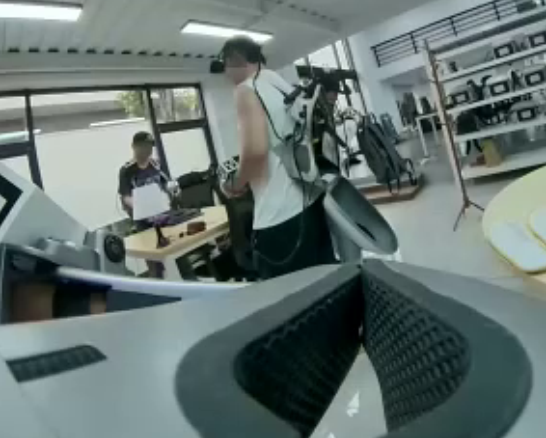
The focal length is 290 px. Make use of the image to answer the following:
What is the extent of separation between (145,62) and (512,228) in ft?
15.247

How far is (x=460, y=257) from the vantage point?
6.506ft

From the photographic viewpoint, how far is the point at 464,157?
351.7cm

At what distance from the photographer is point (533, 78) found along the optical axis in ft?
7.091

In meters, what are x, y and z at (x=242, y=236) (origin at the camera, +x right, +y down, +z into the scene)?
(-0.203, 0.115, 2.052)

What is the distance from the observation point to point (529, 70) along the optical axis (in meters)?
2.154

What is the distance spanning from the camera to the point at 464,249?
203.9 cm

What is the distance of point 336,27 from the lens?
12.692 ft

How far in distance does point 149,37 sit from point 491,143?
4528 mm

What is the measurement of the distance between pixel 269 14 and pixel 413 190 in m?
3.025

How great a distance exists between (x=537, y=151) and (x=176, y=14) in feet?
15.570

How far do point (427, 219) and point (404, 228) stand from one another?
0.275m

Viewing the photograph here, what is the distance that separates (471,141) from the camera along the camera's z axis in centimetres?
338.2

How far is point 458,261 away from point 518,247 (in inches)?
65.03

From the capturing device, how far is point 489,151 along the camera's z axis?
2.819m

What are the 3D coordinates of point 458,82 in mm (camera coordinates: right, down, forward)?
(2366, -1677, 2954)

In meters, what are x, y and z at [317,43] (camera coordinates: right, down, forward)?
(0.611, -2.837, 4.176)

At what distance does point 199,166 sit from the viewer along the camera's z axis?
4944 millimetres
